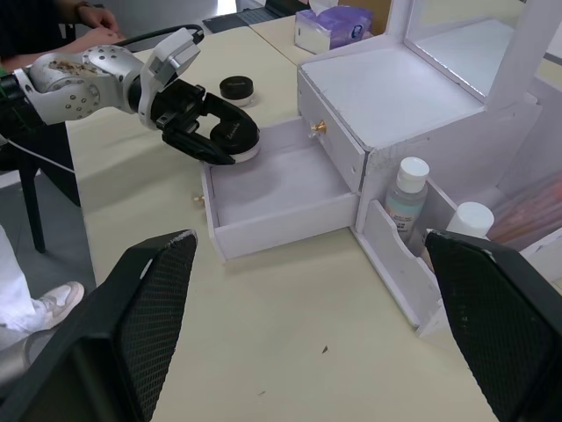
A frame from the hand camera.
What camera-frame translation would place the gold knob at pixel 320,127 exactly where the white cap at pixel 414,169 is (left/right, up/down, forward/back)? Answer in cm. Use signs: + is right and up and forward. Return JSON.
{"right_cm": 6.3, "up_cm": -4.9, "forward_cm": -7.6}
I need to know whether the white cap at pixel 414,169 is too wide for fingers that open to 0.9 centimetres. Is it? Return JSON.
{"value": true}
